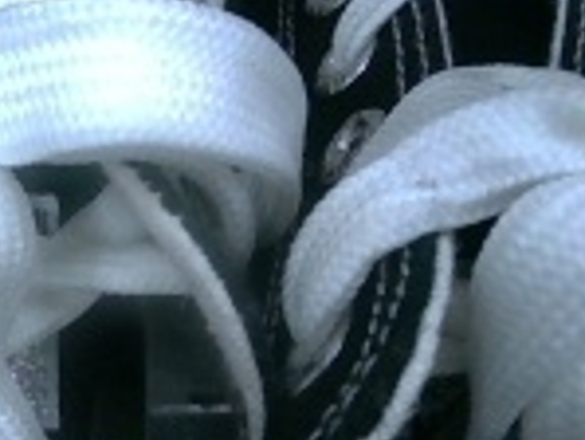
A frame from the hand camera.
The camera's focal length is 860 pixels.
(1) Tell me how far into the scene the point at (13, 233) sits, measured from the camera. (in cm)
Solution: ~8.1 centimeters
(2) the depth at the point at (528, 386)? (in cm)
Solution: ~8.6 centimeters
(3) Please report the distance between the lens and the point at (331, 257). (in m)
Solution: ~0.089 meters
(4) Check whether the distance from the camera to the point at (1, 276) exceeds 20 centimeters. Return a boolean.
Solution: False
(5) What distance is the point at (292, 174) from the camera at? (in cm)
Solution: ~9.3 centimeters
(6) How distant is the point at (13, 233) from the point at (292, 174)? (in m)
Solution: ~0.030 meters
